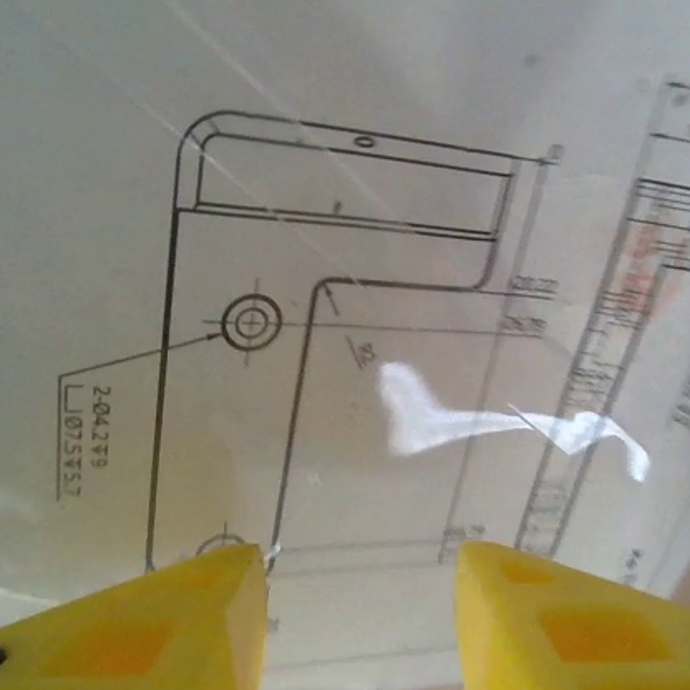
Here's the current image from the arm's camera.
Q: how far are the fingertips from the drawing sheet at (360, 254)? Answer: 1.8 inches
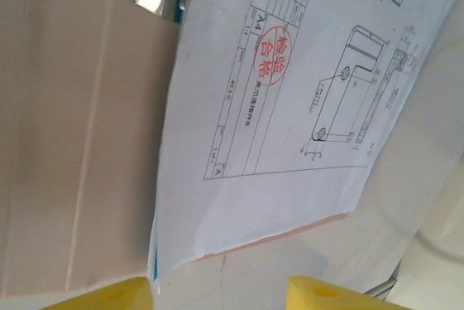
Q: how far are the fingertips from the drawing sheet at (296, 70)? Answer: 4.5 inches
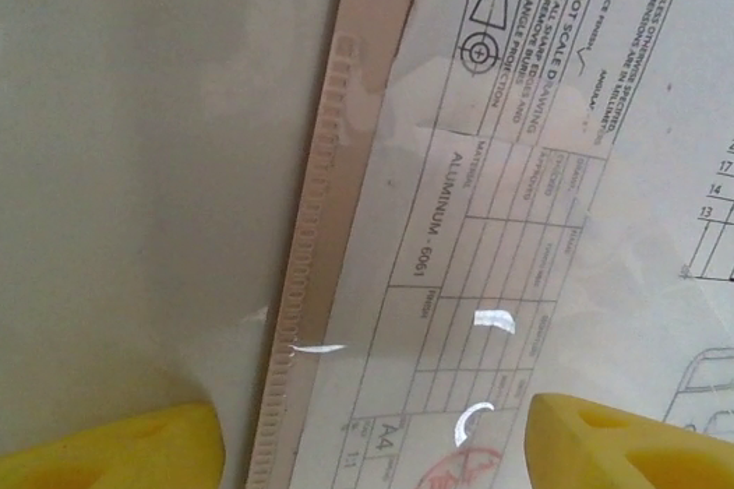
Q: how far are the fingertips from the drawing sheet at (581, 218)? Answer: 2.1 inches
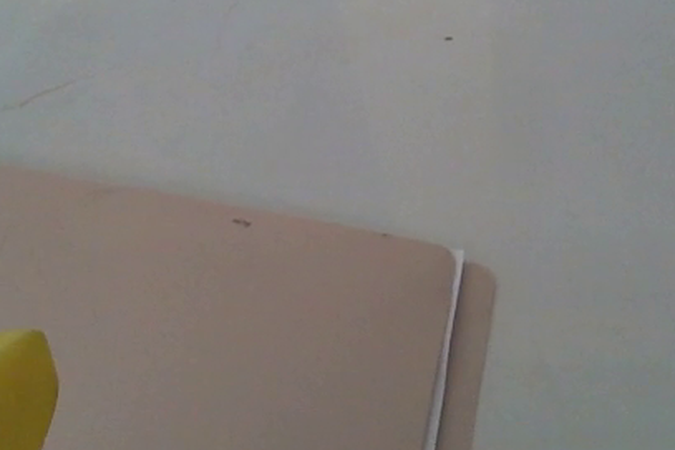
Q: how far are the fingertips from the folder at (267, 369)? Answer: 3.6 inches
